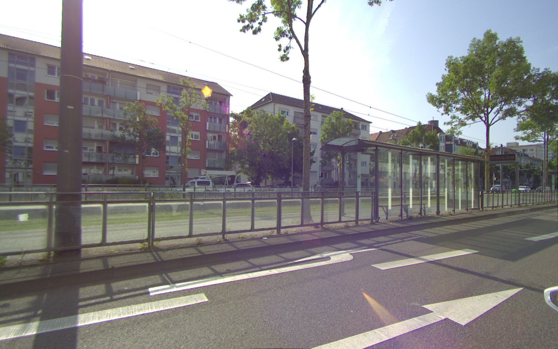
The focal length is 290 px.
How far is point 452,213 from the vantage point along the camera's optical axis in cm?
1142

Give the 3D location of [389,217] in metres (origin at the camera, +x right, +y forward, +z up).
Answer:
(3.59, 9.53, -1.32)

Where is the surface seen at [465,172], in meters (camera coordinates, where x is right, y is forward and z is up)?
(9.17, 14.25, 0.18)

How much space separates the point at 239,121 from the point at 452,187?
33.6m

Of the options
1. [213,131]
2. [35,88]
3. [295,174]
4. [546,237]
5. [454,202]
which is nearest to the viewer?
[546,237]

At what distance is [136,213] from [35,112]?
1151 inches

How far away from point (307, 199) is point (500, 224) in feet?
22.4

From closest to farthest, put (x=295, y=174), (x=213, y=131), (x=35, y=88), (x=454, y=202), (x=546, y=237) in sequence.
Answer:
(x=546, y=237)
(x=454, y=202)
(x=35, y=88)
(x=213, y=131)
(x=295, y=174)

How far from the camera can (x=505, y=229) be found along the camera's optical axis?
8.89m

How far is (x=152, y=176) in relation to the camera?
38.0m

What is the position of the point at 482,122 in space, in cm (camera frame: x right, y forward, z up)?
(1152, 1635, 297)

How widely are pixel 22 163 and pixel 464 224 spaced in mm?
45358

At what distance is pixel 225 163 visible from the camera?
1694 inches

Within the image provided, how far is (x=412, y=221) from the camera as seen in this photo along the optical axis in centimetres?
915

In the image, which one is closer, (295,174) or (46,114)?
(46,114)

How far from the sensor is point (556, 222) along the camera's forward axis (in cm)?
1063

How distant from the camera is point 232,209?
555 inches

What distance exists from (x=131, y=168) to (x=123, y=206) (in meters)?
27.7

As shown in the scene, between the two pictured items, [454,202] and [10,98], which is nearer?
[454,202]

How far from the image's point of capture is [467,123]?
54.0 feet

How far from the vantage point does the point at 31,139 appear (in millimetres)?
30852

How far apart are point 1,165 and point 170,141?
723 inches

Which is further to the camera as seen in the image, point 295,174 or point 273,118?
point 295,174
